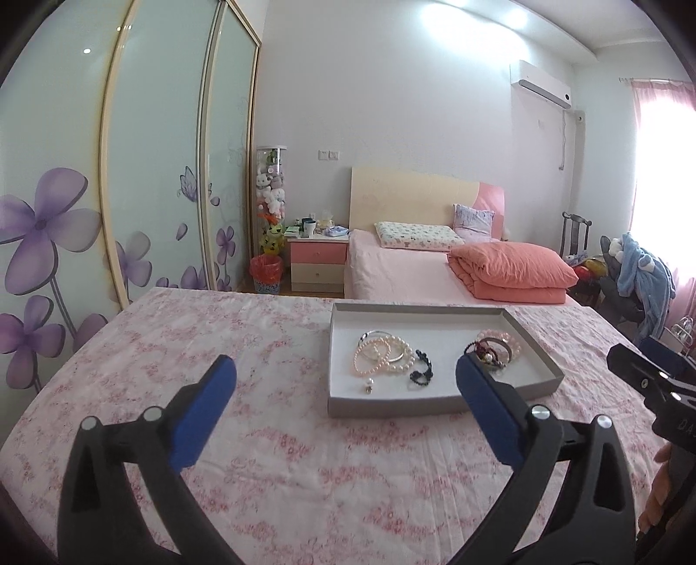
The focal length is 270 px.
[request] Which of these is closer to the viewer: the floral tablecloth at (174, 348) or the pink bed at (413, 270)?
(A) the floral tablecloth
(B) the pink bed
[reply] (A)
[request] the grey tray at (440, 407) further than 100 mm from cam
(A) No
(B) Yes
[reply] (B)
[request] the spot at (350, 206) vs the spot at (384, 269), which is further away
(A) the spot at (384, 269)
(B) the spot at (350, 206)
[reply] (B)
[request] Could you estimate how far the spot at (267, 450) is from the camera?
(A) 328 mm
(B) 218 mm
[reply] (B)
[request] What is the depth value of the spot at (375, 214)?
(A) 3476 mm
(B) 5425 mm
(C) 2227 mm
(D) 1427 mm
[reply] (C)
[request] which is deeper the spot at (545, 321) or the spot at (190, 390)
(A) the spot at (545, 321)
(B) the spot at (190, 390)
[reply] (A)
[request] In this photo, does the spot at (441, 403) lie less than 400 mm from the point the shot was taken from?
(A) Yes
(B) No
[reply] (A)
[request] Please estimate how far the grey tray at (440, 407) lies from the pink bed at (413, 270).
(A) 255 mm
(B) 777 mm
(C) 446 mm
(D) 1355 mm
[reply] (D)
